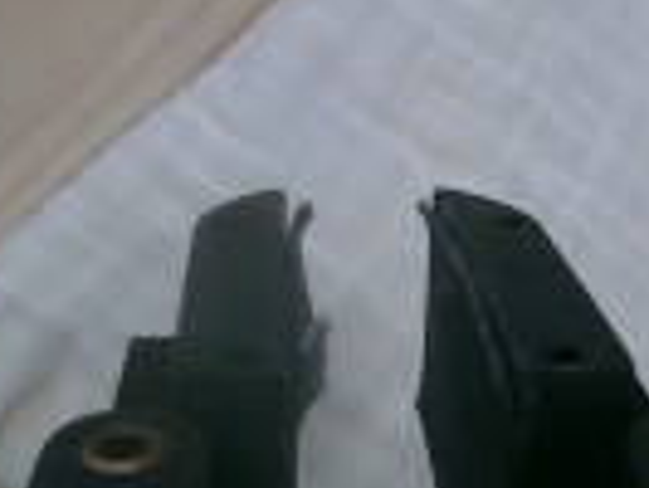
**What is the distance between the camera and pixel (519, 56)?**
~18.1 centimeters

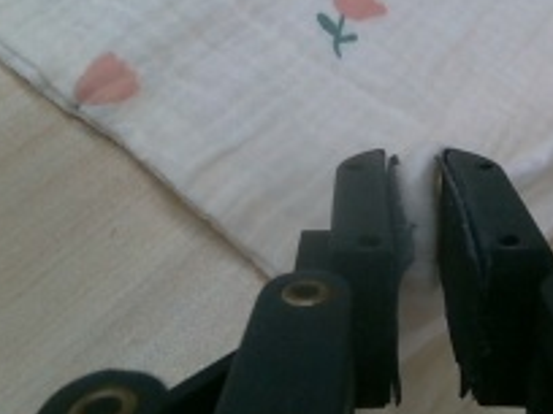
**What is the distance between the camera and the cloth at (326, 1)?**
~16.9 centimeters

